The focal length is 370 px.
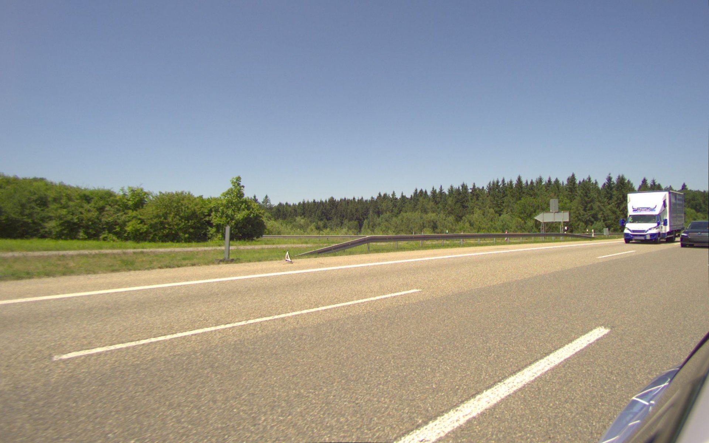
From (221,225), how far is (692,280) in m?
24.2

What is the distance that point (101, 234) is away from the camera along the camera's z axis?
2492cm

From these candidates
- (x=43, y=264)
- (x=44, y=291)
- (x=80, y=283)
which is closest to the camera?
(x=44, y=291)

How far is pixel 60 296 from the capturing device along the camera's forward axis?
699 cm

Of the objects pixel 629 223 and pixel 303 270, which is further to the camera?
pixel 629 223

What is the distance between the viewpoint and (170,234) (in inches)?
1026

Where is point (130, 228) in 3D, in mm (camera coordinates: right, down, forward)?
(-14915, 740, 24963)

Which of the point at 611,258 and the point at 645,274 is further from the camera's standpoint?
the point at 611,258

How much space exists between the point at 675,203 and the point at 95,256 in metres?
36.7

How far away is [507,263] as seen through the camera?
12693mm

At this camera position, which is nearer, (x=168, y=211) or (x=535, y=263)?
(x=535, y=263)

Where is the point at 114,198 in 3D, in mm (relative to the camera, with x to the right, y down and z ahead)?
(-16452, -1262, 25641)

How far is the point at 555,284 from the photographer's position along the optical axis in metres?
8.40

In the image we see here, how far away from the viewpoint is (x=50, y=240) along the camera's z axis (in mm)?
23246

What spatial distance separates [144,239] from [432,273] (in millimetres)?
23100

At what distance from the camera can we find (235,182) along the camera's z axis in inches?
1050

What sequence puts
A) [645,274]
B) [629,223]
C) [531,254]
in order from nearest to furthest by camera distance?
[645,274]
[531,254]
[629,223]

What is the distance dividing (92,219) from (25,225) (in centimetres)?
372

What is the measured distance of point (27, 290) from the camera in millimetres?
7520

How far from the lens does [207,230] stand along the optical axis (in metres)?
26.8

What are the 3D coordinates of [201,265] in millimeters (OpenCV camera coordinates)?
(-4720, 1495, 11666)

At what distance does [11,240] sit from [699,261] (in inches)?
1337

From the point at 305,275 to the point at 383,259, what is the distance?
4.57 m
